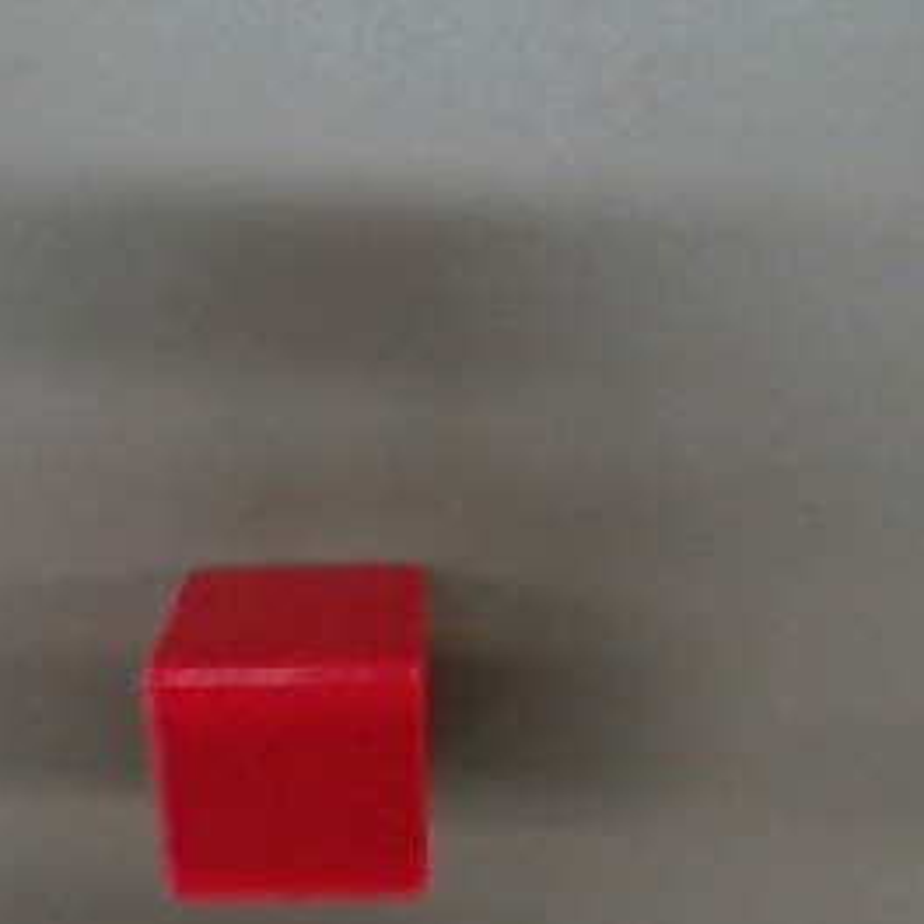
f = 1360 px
the red block, width
A: 30 millimeters B: 127 millimeters C: 78 millimeters D: 48 millimeters
D
